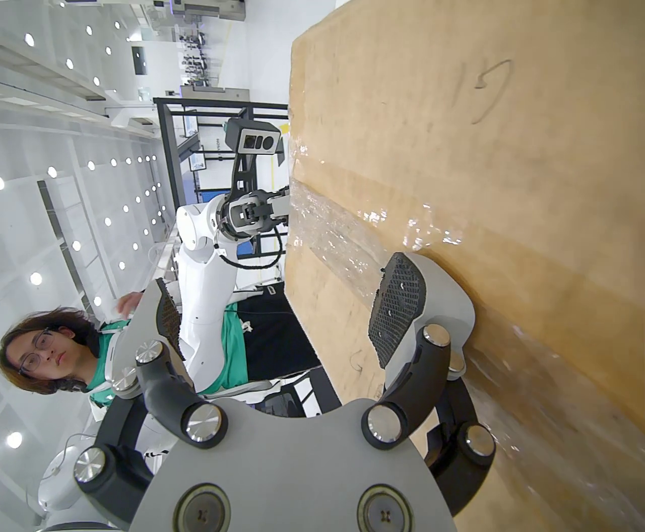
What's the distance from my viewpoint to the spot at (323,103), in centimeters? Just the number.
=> 15
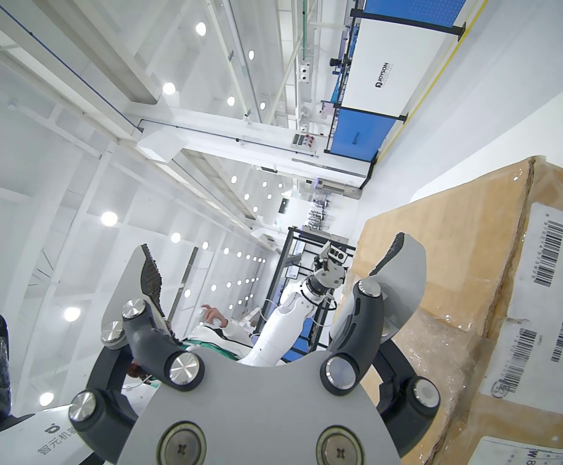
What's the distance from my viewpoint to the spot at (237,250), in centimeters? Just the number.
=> 689
